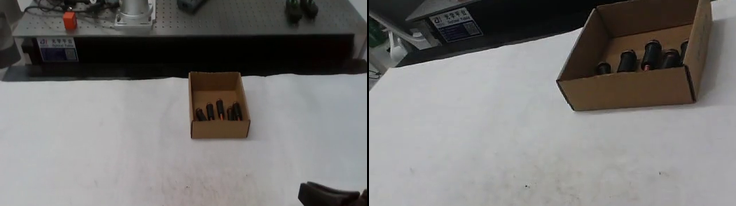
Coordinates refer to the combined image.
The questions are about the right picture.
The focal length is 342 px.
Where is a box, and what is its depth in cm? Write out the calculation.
Pixel: (625, 90)
Opposite edges: (569, 54), (707, 46)
Size in the image = √((707 − 569)² + (54 − 46)²) = 138 px
True size ≈ 15.8 cm
Depth = focal length × true size ÷ size in the image = 342 × 15.8 ÷ 138 = 39.2 cm
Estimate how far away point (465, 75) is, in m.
0.618
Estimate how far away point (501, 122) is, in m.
0.472
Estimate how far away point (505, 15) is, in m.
0.712
